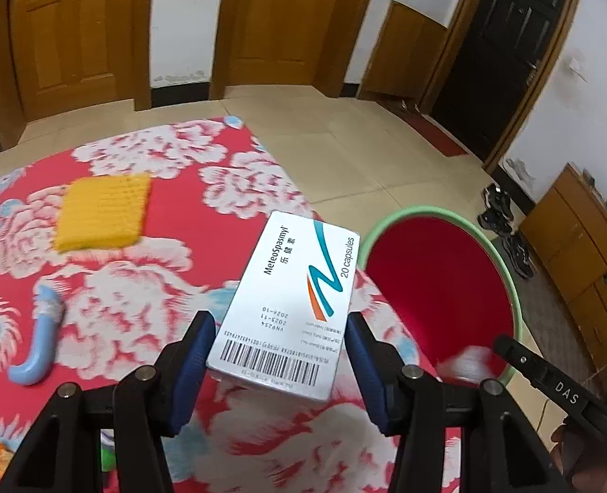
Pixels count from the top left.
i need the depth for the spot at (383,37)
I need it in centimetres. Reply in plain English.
Around 161.2 centimetres.

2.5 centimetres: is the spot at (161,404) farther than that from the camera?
yes

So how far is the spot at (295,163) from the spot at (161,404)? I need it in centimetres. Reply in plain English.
Best guess: 127.0 centimetres.

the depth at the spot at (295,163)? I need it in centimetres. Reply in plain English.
126.1 centimetres or so.

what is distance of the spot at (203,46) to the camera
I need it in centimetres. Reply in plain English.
Looks like 119.8 centimetres.

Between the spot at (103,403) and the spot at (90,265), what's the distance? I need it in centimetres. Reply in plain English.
15.7 centimetres

